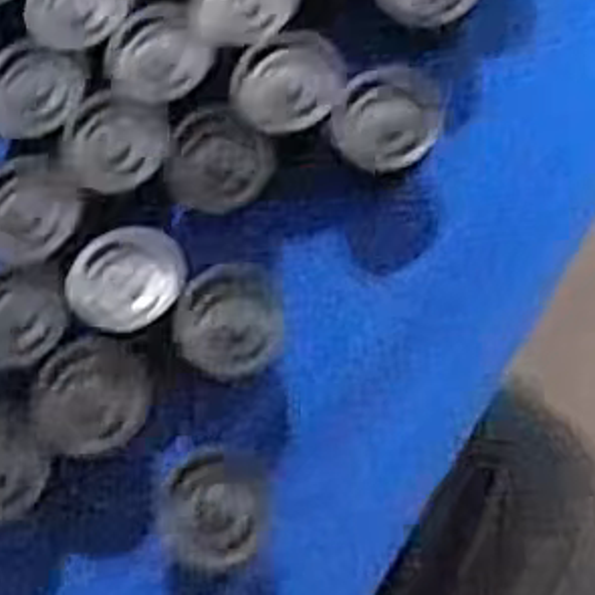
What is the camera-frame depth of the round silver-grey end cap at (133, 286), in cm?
38.1
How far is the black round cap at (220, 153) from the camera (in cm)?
38.8
